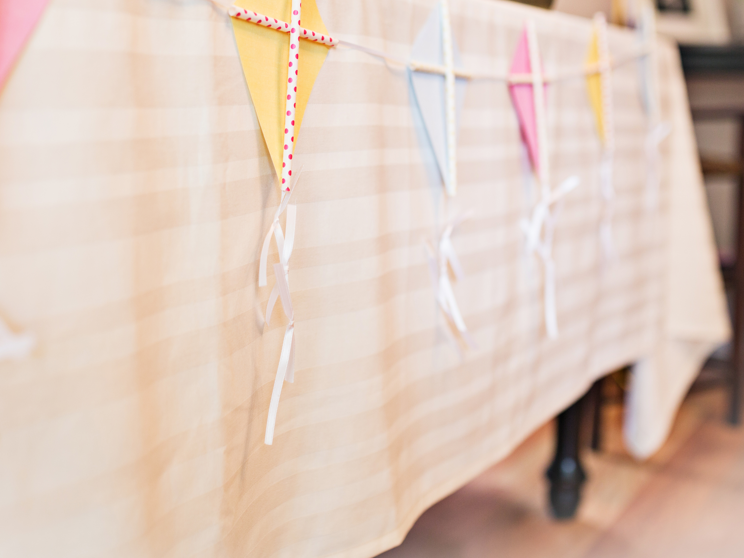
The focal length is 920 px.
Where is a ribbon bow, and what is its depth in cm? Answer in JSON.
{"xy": [281, 294], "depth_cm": 67.9}
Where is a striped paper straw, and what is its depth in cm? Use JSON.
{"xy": [293, 65], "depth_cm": 69.0}
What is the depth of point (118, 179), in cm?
57.9
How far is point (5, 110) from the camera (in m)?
0.529
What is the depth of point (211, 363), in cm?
65.7
